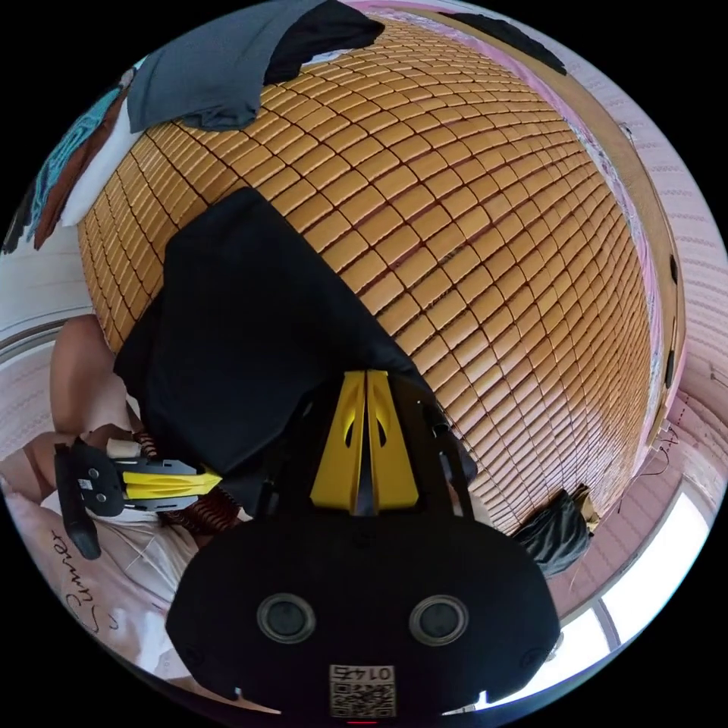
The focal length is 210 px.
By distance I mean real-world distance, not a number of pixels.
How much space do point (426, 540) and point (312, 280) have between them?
0.141m

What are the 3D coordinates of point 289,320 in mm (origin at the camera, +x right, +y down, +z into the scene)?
(-49, -33, 133)

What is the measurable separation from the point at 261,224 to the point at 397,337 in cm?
12.7

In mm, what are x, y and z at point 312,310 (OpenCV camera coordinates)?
(-34, -39, 133)

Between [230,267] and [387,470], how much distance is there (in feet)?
0.502

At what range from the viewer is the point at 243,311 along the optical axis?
5.03 inches

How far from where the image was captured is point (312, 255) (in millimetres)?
123

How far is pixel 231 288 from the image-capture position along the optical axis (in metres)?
0.123

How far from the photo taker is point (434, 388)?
16.3cm

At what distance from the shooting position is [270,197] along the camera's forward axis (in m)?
0.114

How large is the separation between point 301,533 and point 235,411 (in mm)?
137

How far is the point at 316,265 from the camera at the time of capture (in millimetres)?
125

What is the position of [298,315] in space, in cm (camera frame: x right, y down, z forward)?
(-4.3, -3.6, 13.3)

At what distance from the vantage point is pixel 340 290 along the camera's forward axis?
0.432 feet

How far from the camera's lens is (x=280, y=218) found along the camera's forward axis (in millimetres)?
114

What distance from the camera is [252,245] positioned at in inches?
4.58
